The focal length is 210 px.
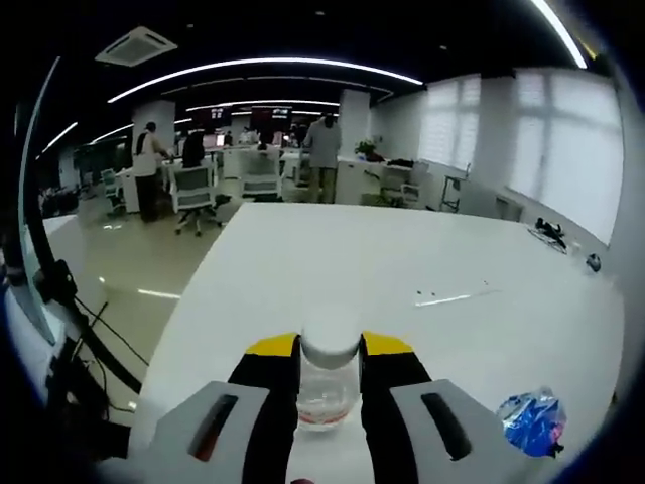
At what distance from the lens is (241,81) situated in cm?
371.2

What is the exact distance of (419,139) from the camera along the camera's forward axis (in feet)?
12.439

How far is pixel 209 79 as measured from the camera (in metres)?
3.122

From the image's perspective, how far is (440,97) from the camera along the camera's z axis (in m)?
2.945

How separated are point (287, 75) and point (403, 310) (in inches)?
201.78

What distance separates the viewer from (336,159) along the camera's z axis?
104.06 inches

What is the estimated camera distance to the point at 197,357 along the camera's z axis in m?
0.238

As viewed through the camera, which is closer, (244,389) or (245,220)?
(244,389)

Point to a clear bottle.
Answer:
(328, 388)

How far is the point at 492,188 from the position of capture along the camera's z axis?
2.240m

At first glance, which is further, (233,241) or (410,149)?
(410,149)

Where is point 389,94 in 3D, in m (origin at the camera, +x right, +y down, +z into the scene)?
(1.608, -3.942, 4.619)

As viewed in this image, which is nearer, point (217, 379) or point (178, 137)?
point (217, 379)

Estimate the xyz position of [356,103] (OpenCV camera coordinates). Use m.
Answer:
(0.698, -3.604, 4.755)

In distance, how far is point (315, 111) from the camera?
16.879ft

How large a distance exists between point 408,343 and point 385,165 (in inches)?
123.37

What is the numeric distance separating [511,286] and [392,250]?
38.4cm

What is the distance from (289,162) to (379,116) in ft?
13.297
